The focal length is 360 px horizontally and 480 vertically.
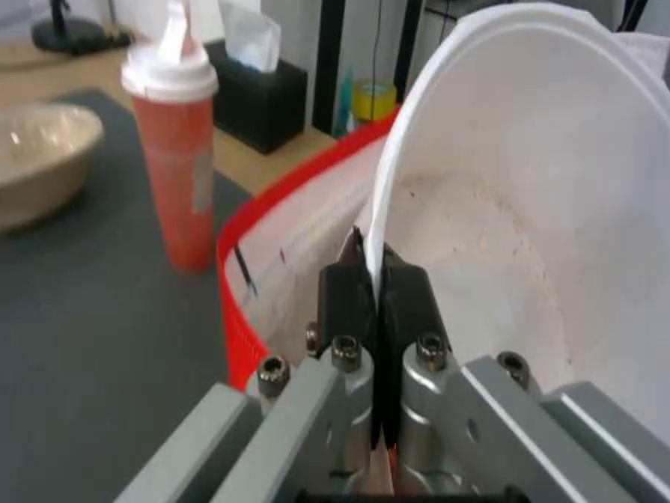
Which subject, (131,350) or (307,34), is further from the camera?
(307,34)

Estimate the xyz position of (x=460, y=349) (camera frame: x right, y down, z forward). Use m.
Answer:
(0.069, 0.040, 0.198)

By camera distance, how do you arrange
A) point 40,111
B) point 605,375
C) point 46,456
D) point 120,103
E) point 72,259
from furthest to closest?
point 120,103
point 40,111
point 72,259
point 46,456
point 605,375

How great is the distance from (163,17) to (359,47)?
1.728 feet

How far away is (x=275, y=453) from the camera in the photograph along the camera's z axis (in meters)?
0.063

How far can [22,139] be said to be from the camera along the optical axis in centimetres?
51.0

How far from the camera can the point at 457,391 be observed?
0.260 ft

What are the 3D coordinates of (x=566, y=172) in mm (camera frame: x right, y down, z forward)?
(125, -32, 196)

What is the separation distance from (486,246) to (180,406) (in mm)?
304

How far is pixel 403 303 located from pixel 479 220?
126mm

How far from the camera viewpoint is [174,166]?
380mm

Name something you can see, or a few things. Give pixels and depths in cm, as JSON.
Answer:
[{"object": "white bowl", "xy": [527, 213], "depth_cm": 21.1}]

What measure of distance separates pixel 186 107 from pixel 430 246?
273 millimetres

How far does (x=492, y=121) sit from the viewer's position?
187mm

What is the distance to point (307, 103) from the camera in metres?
0.948

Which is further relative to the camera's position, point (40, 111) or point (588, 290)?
point (40, 111)

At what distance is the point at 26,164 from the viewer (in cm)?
50.8

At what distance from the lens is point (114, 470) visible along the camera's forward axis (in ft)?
1.023
